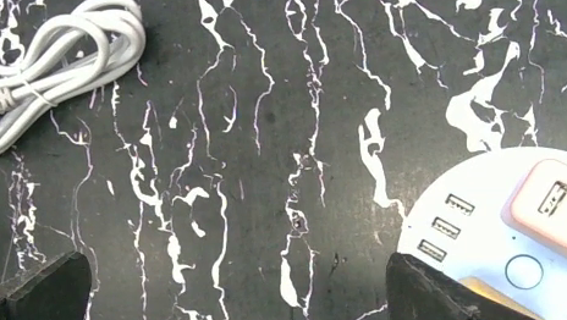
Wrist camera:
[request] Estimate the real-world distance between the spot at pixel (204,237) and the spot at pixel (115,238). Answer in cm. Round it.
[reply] Somewhere around 6 centimeters.
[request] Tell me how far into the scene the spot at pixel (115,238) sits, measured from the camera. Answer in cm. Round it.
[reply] About 33 centimeters from the camera.
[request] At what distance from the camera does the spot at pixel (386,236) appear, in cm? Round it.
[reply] The depth is 28 centimeters.
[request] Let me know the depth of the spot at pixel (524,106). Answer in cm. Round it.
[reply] Somewhere near 26 centimeters.
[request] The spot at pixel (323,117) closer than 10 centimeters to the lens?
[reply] no
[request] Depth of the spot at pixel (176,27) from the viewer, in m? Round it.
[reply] Maybe 0.34 meters.
